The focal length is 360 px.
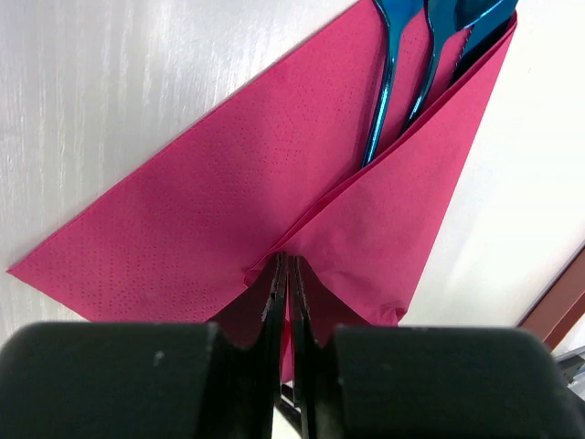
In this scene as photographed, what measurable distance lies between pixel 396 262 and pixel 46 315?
0.459 ft

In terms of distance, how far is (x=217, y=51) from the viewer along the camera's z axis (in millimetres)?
103

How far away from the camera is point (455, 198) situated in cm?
18.9

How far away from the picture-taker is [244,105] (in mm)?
115

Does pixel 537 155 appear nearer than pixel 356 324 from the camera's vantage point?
No

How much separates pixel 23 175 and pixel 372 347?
0.344 feet

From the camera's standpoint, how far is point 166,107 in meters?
0.10

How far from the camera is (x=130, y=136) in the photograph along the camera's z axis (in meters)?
0.10

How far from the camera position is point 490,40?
0.453 feet

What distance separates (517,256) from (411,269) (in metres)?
0.13

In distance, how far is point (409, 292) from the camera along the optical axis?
0.18 metres

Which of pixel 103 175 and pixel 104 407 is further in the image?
pixel 103 175

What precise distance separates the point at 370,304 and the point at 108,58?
147 millimetres

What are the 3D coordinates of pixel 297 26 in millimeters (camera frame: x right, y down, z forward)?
(1, -60, 110)

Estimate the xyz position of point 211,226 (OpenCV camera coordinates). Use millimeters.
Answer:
(-30, 2, 130)

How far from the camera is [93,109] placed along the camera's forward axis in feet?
0.32

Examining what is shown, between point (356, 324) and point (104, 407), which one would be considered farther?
point (356, 324)

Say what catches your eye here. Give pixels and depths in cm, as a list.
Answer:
- utensils [388, 80]: 12.8 cm
- white counter [110, 73]: 9.4 cm
- paper napkin [210, 219]: 12.8 cm
